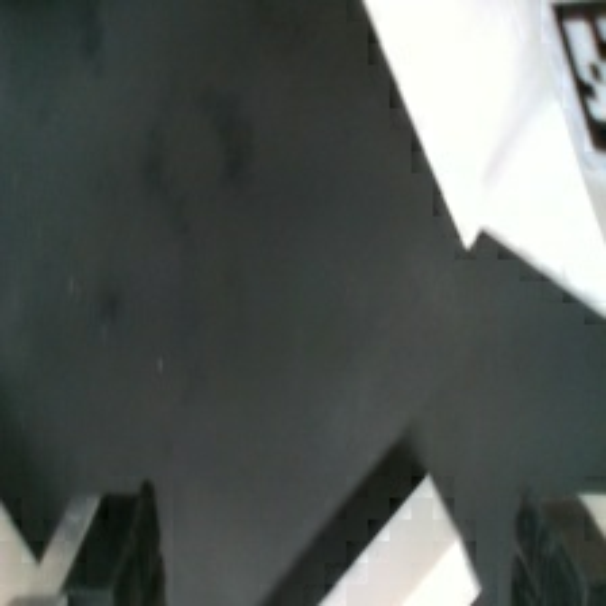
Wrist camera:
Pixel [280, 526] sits 20.1 cm from the camera.
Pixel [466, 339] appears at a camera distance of 20.1 cm.
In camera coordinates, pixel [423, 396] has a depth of 20.2 cm.
